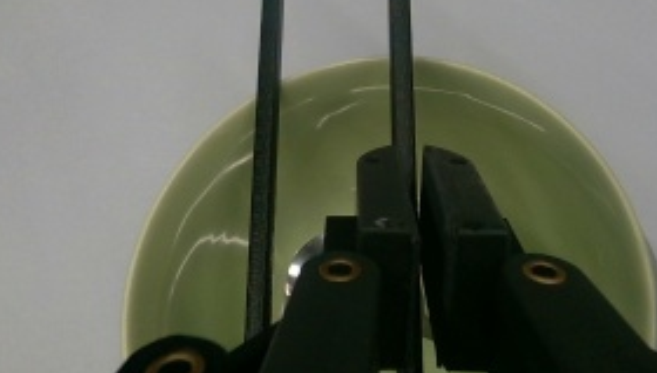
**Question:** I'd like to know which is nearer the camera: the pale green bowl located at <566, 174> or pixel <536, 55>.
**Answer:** the pale green bowl located at <566, 174>

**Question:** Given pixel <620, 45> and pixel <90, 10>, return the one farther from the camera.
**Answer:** pixel <90, 10>

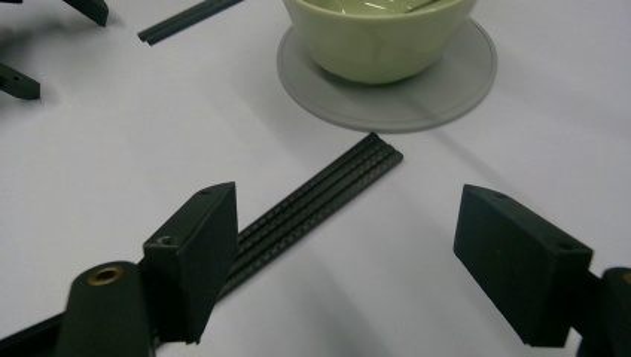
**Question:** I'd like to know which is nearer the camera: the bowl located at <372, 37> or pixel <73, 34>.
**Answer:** the bowl located at <372, 37>

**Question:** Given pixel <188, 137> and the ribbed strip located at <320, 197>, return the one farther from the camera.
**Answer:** pixel <188, 137>

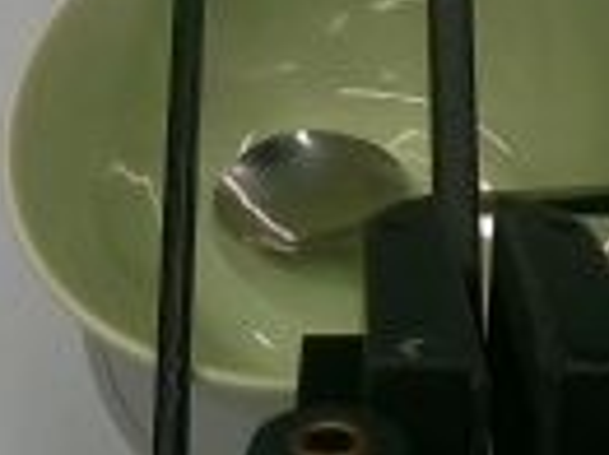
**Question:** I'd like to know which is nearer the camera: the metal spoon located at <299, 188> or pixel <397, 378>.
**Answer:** pixel <397, 378>

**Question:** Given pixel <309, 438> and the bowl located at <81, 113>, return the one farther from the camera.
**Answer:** the bowl located at <81, 113>

